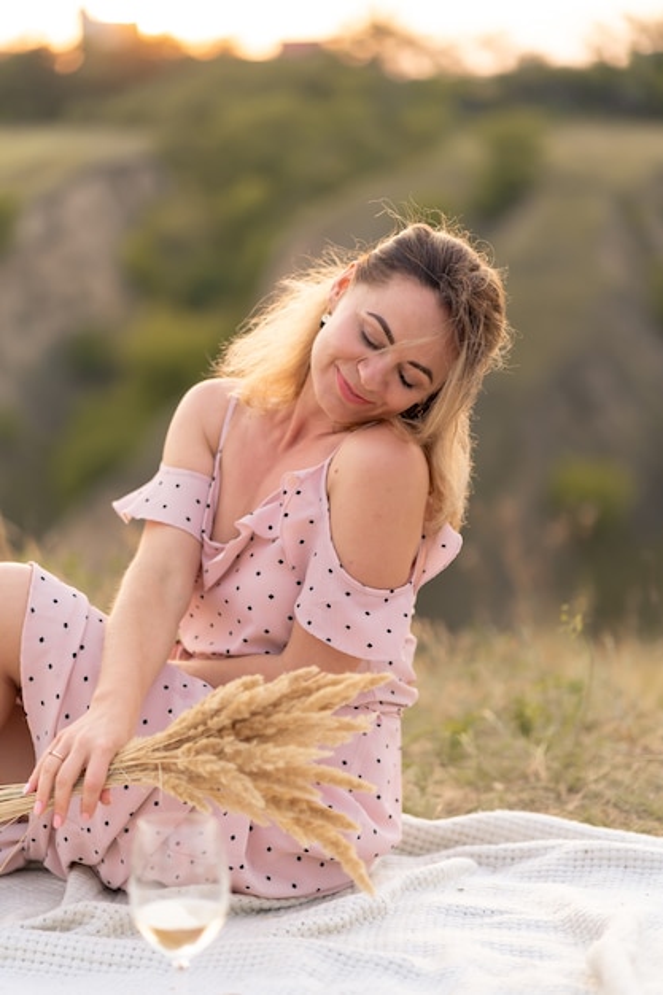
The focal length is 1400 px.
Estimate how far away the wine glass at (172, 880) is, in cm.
167.3
